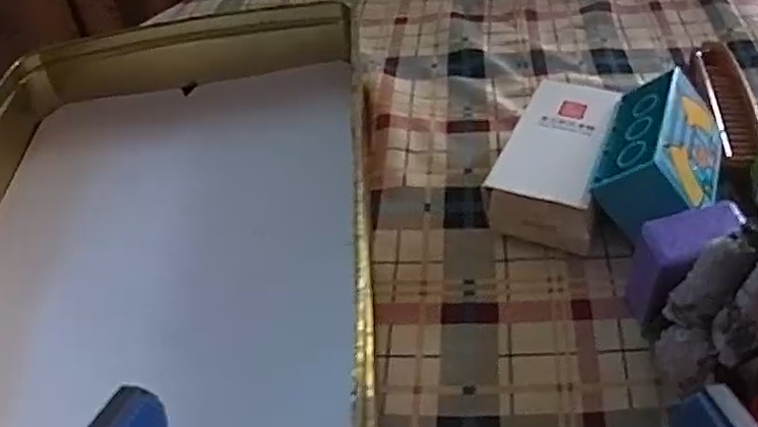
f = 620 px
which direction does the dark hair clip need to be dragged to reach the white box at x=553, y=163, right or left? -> Left.
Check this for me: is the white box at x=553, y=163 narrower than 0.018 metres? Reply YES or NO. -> NO.
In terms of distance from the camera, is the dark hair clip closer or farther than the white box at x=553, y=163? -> Closer.
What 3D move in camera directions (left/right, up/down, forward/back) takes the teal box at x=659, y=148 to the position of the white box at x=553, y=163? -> Left 0.032 metres, down 0.003 metres, forward 0.031 metres.
